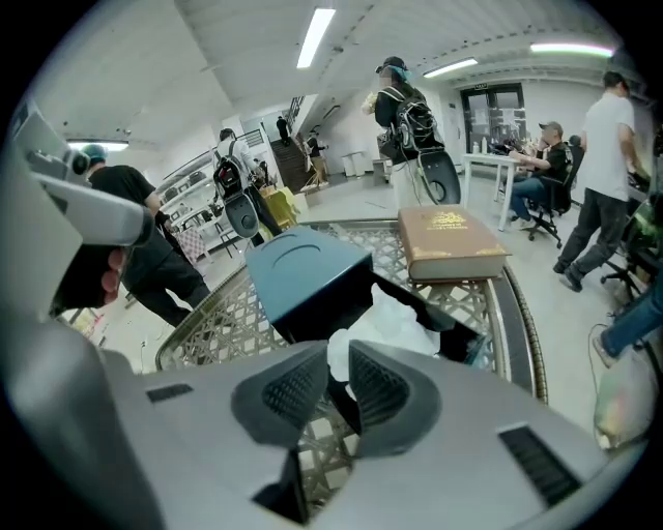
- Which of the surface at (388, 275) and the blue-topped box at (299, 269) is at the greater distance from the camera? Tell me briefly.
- It's the surface at (388, 275).
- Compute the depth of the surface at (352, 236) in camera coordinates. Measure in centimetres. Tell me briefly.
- Somewhere near 42.4 centimetres.
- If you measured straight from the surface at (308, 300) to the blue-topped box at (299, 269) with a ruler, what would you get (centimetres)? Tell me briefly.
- Estimated: 6.0 centimetres.
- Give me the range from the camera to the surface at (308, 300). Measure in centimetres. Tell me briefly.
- It's 16.3 centimetres away.
